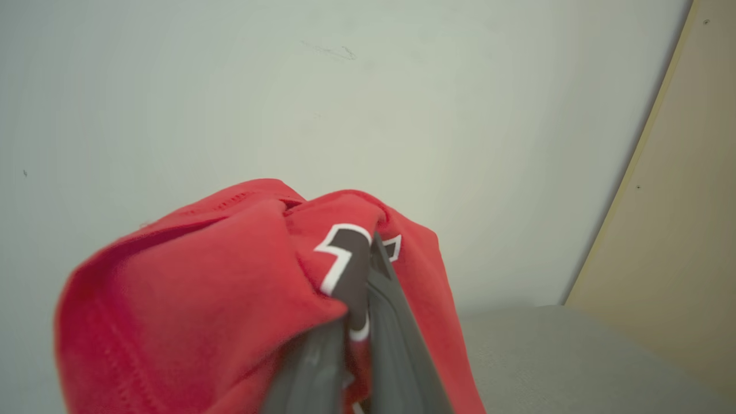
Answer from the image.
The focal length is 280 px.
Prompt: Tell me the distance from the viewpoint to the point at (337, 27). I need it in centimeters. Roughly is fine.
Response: 42 cm

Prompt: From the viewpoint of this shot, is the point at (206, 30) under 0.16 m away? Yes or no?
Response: No

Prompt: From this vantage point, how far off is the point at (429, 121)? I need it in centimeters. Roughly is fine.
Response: 53 cm

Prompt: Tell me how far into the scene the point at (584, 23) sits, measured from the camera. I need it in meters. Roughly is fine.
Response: 0.55 m

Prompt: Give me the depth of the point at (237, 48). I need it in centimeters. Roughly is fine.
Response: 39 cm

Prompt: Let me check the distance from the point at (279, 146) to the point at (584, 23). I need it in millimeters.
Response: 668 mm

